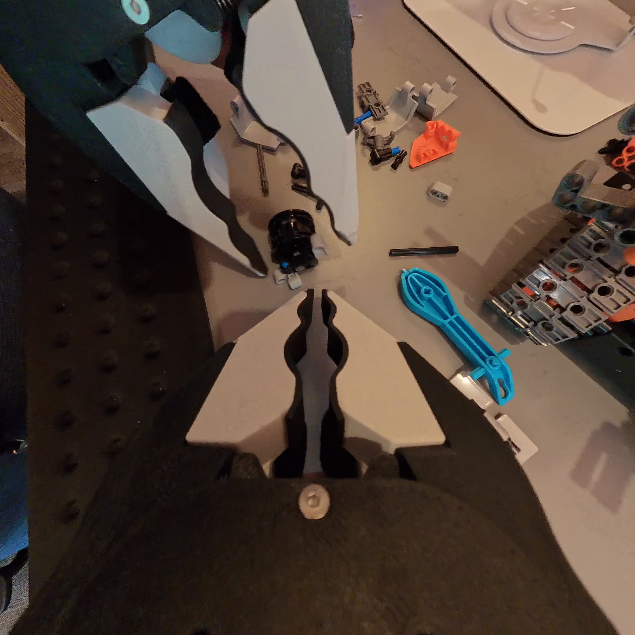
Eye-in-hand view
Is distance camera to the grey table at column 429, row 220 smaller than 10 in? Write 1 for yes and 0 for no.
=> 1
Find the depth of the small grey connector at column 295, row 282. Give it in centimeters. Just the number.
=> 17.6
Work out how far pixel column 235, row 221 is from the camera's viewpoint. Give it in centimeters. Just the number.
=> 14.0
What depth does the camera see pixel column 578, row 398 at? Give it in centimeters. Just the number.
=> 15.8
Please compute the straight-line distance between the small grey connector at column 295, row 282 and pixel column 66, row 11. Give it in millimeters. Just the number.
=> 131
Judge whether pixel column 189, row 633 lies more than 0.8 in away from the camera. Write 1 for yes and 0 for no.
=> 1
